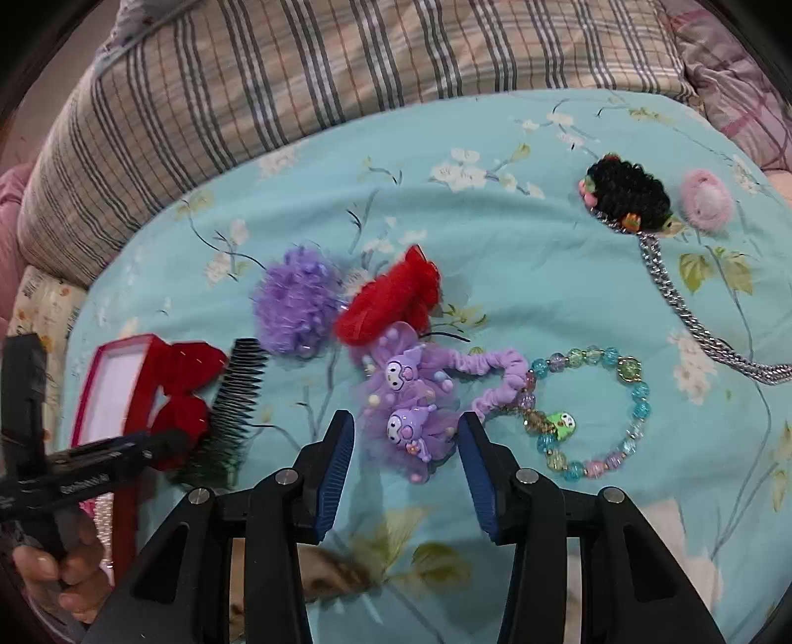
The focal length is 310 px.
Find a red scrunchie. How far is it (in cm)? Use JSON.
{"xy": [391, 302], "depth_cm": 13.8}
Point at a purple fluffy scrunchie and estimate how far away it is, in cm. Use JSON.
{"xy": [297, 302], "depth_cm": 18.0}
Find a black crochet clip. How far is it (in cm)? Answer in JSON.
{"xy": [626, 198], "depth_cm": 14.0}
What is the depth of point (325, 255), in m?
0.221
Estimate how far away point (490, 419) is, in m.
0.128
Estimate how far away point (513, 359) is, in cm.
13.0
